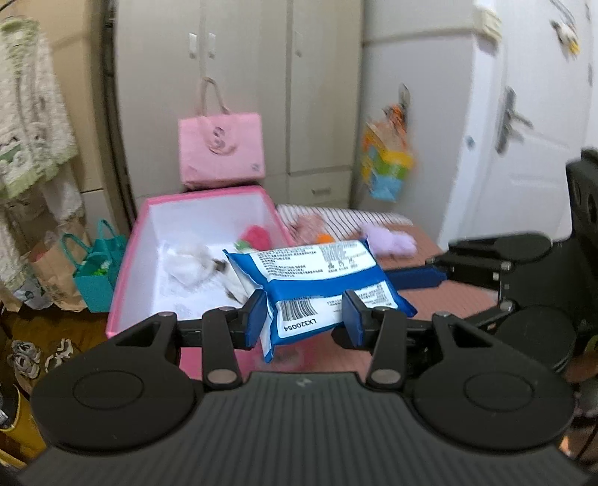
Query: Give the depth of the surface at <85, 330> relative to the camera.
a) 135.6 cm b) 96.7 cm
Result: b)
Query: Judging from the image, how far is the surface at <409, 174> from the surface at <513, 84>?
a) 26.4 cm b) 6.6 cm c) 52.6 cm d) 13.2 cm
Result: c)
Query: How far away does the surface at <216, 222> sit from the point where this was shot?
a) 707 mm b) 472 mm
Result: b)
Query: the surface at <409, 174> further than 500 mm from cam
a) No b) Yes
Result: b)
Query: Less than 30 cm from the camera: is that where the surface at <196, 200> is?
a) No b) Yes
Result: a)
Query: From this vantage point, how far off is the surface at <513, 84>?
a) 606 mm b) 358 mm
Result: a)
